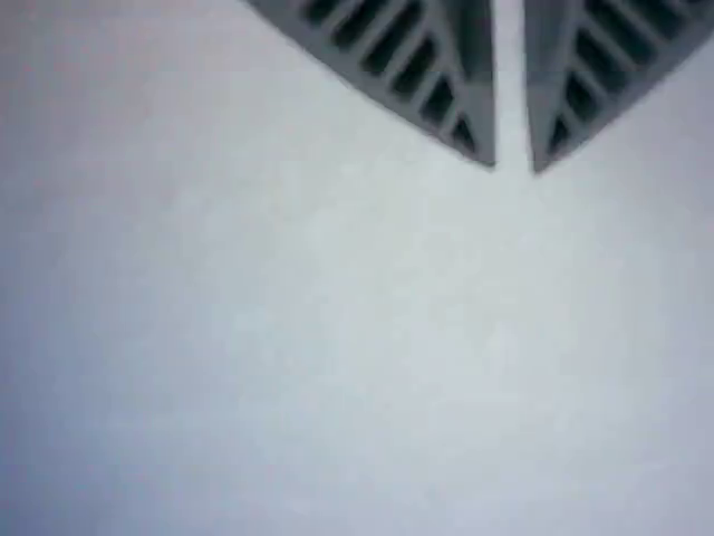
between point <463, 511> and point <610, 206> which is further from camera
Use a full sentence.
Between point <463, 511> and point <610, 206>, the more distant from the lens is point <610, 206>.
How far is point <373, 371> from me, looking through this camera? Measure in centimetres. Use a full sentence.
Looking through the camera, point <373, 371> is about 17.2 centimetres away.
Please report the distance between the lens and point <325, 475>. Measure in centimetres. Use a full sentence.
Point <325, 475> appears at a camera distance of 15.9 centimetres.
